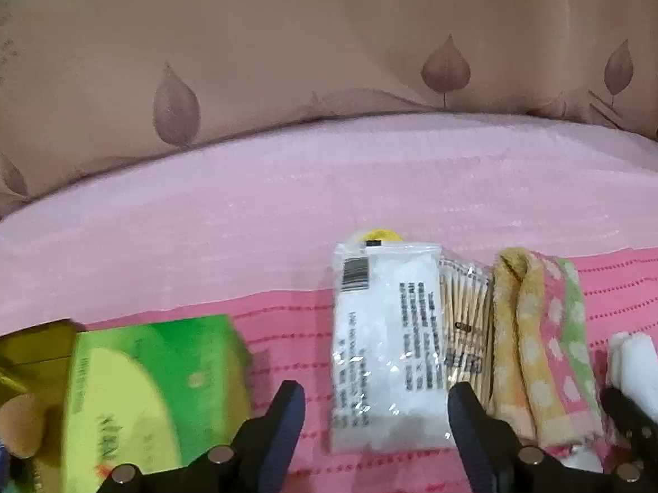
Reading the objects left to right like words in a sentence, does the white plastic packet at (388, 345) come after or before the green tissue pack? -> after
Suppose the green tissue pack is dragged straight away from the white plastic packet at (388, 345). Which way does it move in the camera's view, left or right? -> left
